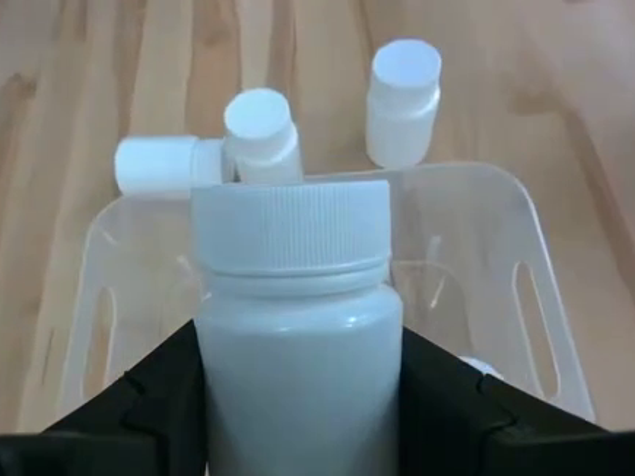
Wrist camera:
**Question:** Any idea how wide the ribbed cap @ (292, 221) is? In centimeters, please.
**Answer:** Best guess: 1.3 cm.

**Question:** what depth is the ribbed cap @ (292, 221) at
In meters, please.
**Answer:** Its depth is about 0.069 m.

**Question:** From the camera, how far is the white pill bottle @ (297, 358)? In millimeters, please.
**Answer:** Maybe 71 mm.

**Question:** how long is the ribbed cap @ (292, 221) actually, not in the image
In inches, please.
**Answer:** About 1.2 in, I think.

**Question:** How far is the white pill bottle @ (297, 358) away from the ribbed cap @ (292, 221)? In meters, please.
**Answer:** approx 0.020 m

